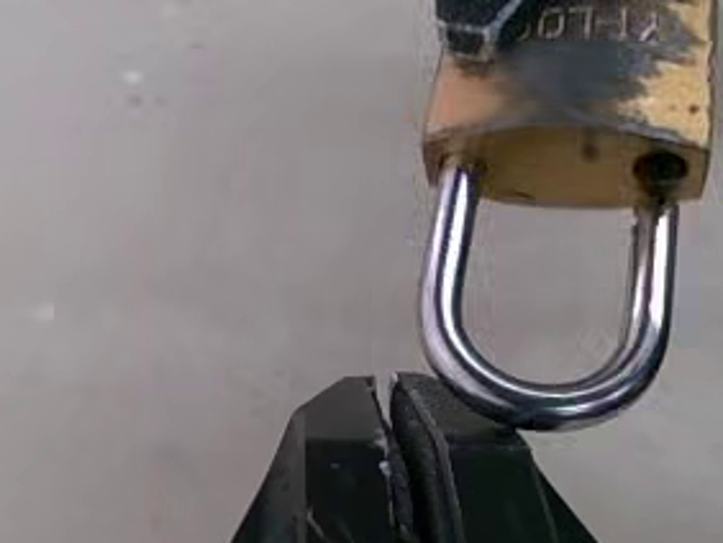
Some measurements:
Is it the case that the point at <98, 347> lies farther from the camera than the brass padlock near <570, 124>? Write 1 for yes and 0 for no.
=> 1
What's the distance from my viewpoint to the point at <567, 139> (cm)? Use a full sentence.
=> The point at <567, 139> lies at roughly 8.7 cm from the camera.
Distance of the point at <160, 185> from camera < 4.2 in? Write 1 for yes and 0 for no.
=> 0
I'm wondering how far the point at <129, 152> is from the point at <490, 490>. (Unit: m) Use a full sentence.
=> The vector from the point at <490, 490> to the point at <129, 152> has a length of 0.203 m.
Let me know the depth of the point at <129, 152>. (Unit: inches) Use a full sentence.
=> Along the camera's viewing axis, the point at <129, 152> is 10.2 in out.
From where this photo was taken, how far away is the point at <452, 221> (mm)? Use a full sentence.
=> The range from the camera to the point at <452, 221> is 89 mm.
